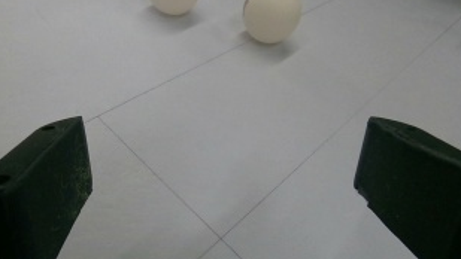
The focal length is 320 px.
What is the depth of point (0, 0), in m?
0.230
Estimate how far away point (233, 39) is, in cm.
23.5
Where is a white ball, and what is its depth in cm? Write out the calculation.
Position in the image: (272, 11)
Endpoints: (243, 13), (300, 13)
Size in the image = 300 - 243 = 57 px
Real size ~ 3.8 cm
Depth = focal length * real size / size in the image = 320 * 3.8 / 57 = 21.3 cm
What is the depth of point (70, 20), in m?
0.225
